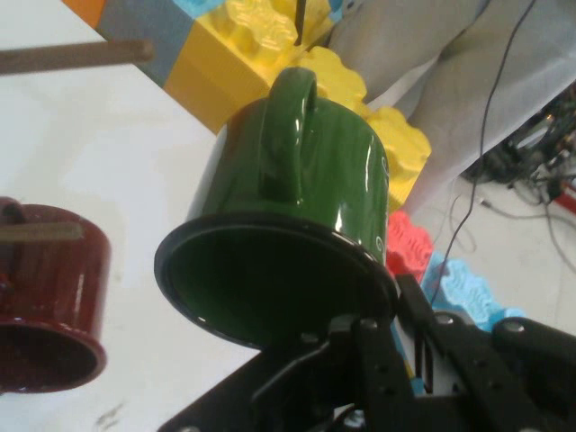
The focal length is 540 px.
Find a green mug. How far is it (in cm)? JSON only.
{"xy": [265, 206], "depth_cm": 15.5}
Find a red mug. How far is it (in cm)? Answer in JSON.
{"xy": [55, 252], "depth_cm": 32.6}
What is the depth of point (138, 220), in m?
0.503
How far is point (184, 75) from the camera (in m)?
0.915
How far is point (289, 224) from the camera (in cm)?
15.3
